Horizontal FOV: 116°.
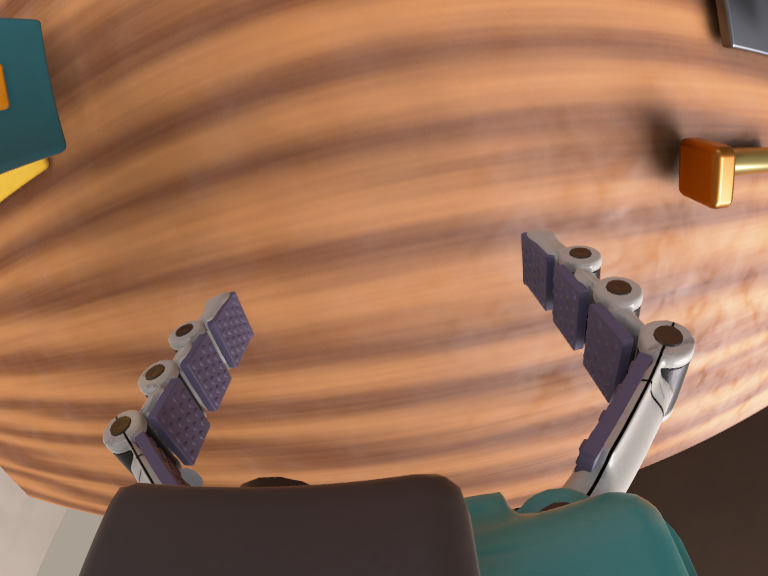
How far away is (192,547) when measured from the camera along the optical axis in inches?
0.78

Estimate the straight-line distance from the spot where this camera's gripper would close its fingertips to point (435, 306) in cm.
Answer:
9.3

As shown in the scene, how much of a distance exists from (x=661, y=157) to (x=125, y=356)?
41.5cm

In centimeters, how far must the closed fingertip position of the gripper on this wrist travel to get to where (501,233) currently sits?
10.0

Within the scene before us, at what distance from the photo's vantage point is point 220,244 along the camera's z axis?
0.699ft

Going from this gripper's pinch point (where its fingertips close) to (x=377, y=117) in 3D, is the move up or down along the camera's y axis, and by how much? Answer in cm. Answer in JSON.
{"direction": "up", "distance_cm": 8.7}

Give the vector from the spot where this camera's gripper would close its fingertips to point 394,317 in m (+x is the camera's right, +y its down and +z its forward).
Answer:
(0.009, 0.019, 0.089)

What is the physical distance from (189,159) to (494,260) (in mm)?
188

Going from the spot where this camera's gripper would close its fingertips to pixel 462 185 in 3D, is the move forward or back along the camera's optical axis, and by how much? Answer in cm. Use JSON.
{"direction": "forward", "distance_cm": 5.0}

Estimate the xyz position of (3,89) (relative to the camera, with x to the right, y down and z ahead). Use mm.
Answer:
(-177, -92, 94)

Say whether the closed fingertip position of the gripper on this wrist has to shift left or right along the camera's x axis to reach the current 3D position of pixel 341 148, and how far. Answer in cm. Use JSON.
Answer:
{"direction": "left", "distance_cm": 2.0}

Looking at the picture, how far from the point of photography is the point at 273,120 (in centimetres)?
18.1

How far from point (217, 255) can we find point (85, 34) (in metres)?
0.173

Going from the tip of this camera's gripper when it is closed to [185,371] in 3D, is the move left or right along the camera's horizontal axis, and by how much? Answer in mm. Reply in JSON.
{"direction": "left", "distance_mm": 62}

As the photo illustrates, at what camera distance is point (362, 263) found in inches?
8.69

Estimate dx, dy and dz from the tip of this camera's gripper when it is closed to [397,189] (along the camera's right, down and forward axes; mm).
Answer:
(9, -52, 51)

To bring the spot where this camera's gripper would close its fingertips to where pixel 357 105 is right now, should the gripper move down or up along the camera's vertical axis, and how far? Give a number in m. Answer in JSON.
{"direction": "up", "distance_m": 0.093}

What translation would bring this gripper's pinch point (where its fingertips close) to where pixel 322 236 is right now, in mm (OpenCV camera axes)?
(-33, -28, 63)

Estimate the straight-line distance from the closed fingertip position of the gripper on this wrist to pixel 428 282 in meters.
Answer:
0.083

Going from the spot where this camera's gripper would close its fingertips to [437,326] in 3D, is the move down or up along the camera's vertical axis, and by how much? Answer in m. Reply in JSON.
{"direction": "down", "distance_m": 0.026}
